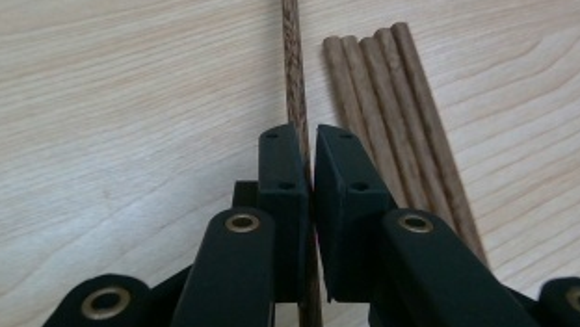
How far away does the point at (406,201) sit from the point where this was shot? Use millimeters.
137 millimeters.
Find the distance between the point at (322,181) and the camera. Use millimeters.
About 94 millimeters.
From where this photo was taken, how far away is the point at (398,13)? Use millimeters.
Roughly 174 millimeters.
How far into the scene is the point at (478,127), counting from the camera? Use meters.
The point at (478,127) sits about 0.155 meters away.
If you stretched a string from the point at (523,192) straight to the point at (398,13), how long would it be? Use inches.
Roughly 3.4 inches in a straight line.
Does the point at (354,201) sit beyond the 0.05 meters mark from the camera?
yes
